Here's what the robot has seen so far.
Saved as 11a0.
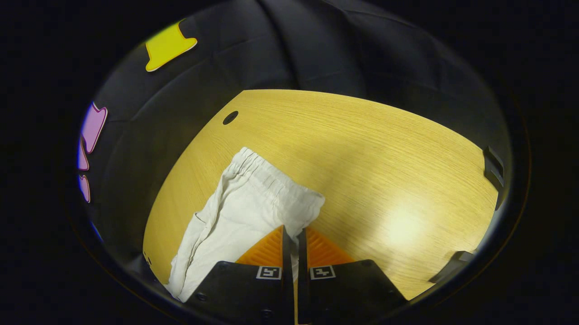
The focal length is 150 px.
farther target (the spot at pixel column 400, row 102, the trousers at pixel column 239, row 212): The spot at pixel column 400, row 102.
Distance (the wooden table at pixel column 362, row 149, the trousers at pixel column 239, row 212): 17.8 cm.
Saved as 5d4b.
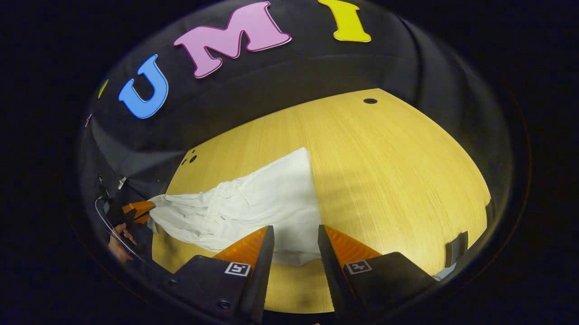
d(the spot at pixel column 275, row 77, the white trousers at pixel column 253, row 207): 51.4 cm.
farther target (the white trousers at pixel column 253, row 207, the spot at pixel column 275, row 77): The spot at pixel column 275, row 77.
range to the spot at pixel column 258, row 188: 31.9 cm.
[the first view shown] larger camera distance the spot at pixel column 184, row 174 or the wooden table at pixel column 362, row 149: The spot at pixel column 184, row 174.
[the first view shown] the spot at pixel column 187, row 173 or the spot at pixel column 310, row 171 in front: The spot at pixel column 310, row 171.
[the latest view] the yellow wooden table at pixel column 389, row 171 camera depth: 25.6 cm.
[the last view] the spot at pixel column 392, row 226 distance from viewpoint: 18.3 cm.
